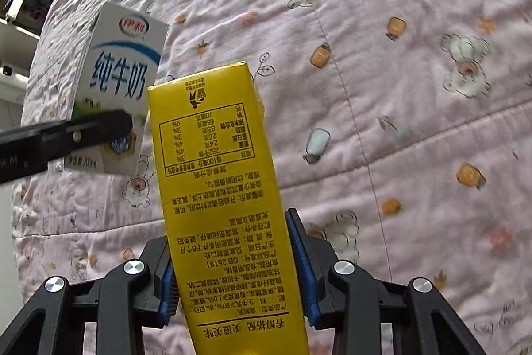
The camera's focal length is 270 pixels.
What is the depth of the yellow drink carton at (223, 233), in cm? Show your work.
Physical size: about 3.7 cm
Endpoints: (168, 245), (285, 221)
Size in pixels = sqrt((285 - 168)^2 + (245 - 221)^2) = 119 px
Distance from the camera = focal length * physical size / size in pixels = 270 * 3.7 / 119 = 8.4 cm
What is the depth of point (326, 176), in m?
0.19
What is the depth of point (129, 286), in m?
0.07
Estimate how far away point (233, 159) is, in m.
0.09
